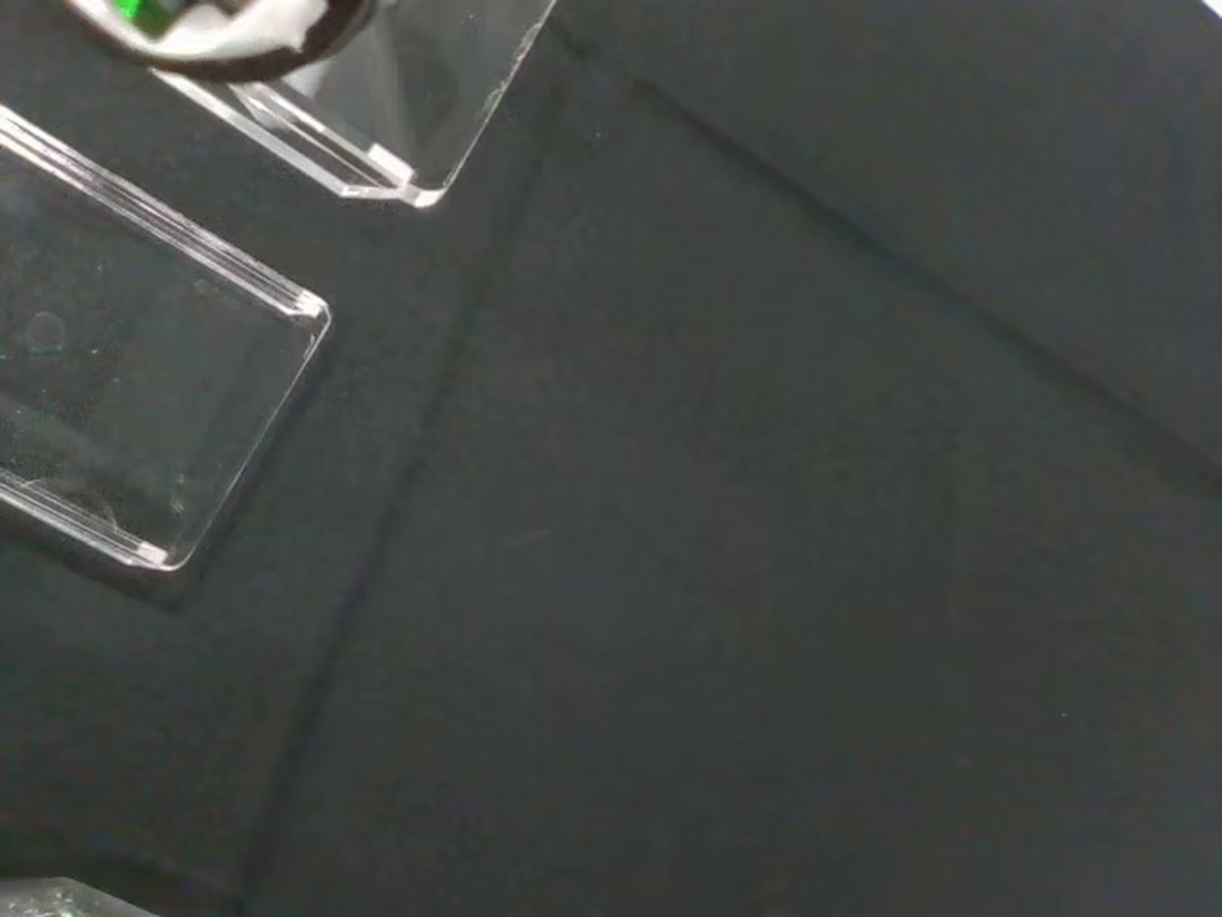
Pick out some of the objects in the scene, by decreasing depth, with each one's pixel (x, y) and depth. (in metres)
clear plastic object: [146, 360], 0.332 m
clear plastic object: [398, 113], 0.173 m

